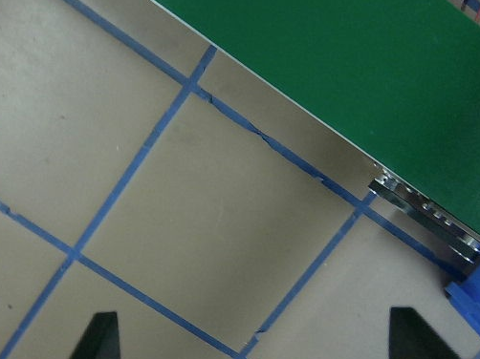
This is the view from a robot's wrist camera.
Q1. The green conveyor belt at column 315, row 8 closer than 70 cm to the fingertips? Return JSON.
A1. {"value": true}

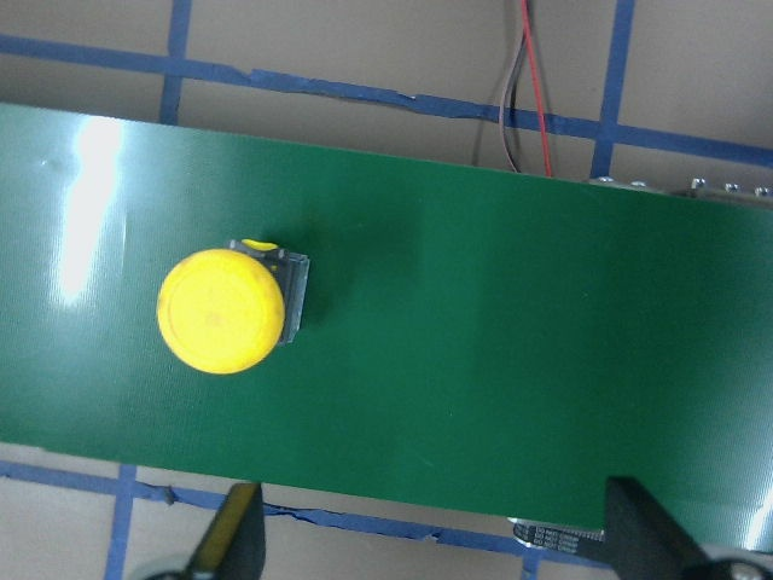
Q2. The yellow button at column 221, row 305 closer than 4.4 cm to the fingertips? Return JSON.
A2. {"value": false}

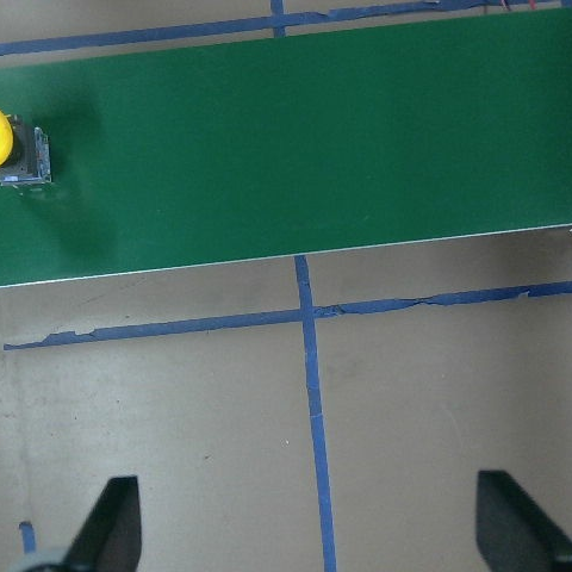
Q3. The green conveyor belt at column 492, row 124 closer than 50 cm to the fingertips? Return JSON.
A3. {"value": true}

